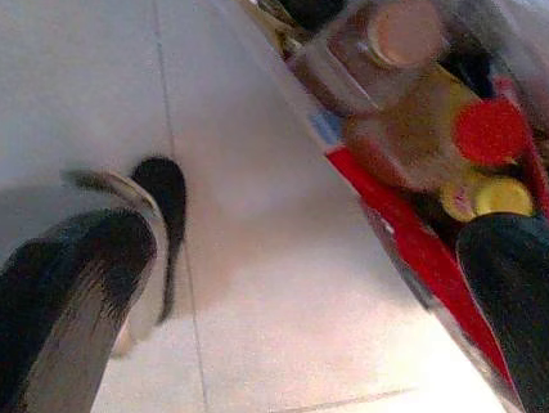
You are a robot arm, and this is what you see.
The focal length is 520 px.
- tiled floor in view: yes
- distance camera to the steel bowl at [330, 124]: no steel bowl in view
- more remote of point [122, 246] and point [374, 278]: point [374, 278]
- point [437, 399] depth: 0.70 m
